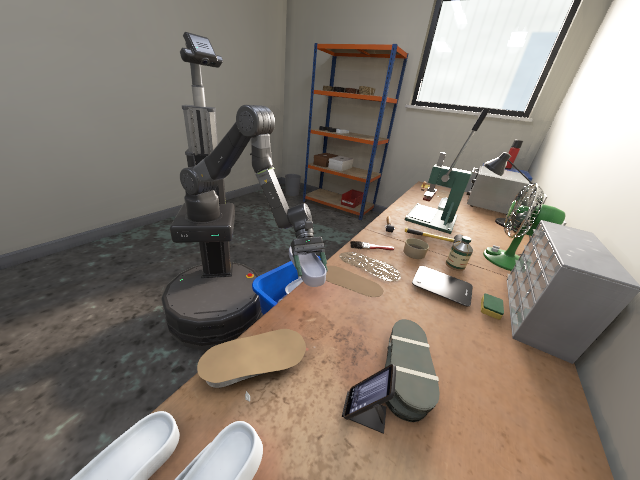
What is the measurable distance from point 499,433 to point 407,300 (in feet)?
1.442

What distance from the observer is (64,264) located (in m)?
1.920

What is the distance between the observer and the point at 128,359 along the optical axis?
132.7 cm

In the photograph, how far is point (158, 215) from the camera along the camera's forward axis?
2.639 m

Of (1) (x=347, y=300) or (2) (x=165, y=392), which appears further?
(2) (x=165, y=392)

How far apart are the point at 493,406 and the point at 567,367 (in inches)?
13.24

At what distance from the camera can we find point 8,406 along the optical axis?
1092 millimetres

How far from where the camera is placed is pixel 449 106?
2745 millimetres

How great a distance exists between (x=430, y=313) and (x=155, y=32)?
2.929m

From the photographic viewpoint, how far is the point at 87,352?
1337mm

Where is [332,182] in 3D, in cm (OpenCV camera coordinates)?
(18.4, -84.6, 373.7)

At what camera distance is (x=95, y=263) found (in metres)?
1.967

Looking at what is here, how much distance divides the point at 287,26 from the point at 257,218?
251.2 centimetres

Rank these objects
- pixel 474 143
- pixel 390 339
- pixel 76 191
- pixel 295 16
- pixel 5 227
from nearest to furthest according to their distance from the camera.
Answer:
pixel 390 339
pixel 5 227
pixel 76 191
pixel 474 143
pixel 295 16

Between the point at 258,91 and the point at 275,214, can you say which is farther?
the point at 258,91

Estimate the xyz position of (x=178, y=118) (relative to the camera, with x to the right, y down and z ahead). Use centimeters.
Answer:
(-139.5, -119.8, 250.3)

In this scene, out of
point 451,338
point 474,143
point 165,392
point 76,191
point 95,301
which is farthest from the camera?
point 474,143

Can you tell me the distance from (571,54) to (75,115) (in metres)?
3.962

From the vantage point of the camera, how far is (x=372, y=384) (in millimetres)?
561

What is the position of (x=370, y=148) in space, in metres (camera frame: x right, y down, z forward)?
(0.650, -1.177, 3.266)

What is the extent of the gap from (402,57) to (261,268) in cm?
265.9

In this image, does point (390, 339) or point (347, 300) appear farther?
point (347, 300)

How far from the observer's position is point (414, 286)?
103.7 centimetres
